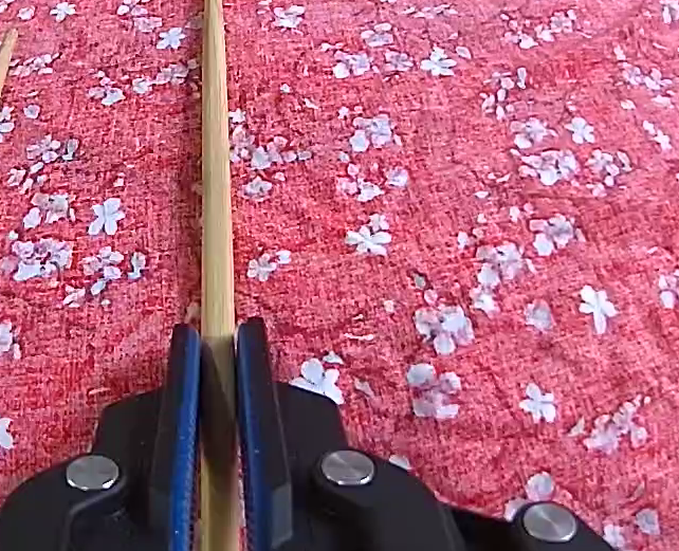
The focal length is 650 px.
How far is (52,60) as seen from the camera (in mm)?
178

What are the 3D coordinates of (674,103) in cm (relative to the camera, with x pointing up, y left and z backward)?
(5.0, -10.9, -18.4)

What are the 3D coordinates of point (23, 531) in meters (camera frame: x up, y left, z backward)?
(-0.030, 0.033, -0.063)

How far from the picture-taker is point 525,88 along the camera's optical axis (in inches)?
7.15

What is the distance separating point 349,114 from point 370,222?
3.6 centimetres

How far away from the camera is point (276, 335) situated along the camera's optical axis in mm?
134

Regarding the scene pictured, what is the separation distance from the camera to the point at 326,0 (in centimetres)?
20.0

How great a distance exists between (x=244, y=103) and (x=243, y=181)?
0.092ft

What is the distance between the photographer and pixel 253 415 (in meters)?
0.09

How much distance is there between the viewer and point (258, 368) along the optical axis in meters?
0.10

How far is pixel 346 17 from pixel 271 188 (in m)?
0.07

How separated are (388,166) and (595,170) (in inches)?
2.24

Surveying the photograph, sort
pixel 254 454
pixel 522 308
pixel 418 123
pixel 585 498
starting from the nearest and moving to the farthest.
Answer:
pixel 254 454 < pixel 585 498 < pixel 522 308 < pixel 418 123

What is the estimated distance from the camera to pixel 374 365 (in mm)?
132

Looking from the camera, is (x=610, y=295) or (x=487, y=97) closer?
(x=610, y=295)

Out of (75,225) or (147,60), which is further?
(147,60)

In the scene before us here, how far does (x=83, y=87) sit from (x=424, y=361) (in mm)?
122

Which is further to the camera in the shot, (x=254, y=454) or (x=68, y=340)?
(x=68, y=340)

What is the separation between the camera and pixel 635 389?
0.13m

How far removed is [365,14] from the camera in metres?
0.20

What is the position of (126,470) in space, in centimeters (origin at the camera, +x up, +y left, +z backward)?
(-2.6, 2.6, -7.8)

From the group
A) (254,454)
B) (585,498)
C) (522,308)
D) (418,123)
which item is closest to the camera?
(254,454)

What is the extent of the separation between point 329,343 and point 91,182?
0.237 ft
